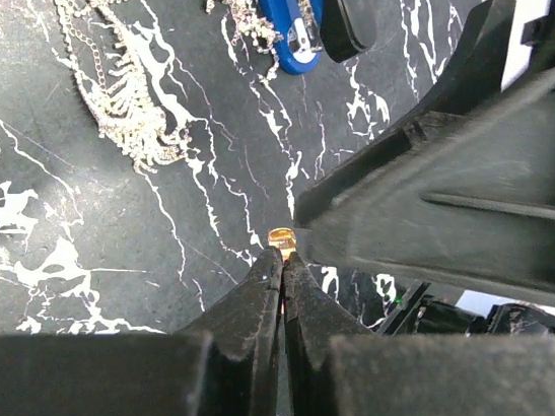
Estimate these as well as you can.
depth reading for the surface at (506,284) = 11.5cm
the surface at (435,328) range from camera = 44.1cm
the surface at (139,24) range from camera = 22.6cm
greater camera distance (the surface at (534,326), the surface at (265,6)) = the surface at (534,326)
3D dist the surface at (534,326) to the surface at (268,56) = 32.1cm
